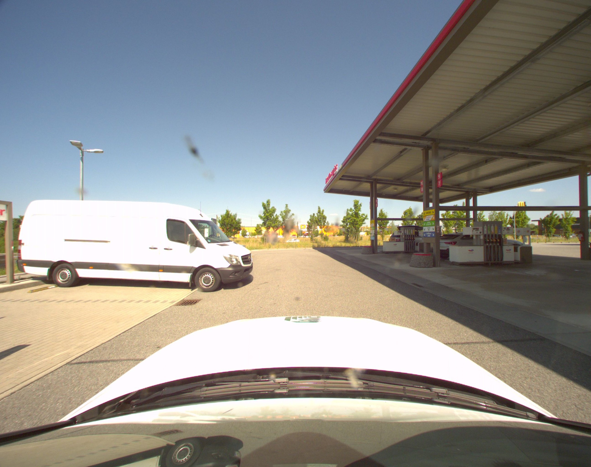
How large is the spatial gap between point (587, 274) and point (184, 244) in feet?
42.6

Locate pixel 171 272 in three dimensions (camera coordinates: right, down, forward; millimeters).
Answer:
(-3722, 1148, 6441)

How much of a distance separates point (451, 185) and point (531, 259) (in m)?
7.68

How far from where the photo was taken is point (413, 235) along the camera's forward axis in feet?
56.2

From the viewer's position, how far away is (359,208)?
103 ft

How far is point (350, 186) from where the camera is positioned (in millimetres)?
20829

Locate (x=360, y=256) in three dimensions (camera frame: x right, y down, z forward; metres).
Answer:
(4.30, 1.68, 15.71)

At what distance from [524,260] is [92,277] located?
16896 millimetres

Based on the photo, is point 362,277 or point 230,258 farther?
point 362,277

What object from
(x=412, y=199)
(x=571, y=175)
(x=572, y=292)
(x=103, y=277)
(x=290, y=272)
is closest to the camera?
(x=572, y=292)

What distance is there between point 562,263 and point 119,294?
16857mm

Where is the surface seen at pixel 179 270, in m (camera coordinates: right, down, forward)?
(-3.42, 1.08, 6.27)

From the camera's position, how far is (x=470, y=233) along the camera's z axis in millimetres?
10264

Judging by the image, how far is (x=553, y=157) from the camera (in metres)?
10.9

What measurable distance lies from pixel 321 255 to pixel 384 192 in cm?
1062

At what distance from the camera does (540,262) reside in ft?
33.7

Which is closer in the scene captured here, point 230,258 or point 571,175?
point 230,258

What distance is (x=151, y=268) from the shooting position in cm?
624

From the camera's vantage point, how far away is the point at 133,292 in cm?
613

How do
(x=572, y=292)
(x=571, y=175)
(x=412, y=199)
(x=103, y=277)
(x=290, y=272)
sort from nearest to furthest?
(x=572, y=292) → (x=103, y=277) → (x=290, y=272) → (x=571, y=175) → (x=412, y=199)

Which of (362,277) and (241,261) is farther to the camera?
(362,277)

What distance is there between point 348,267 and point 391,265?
2.24 m

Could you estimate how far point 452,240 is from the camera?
38.5ft
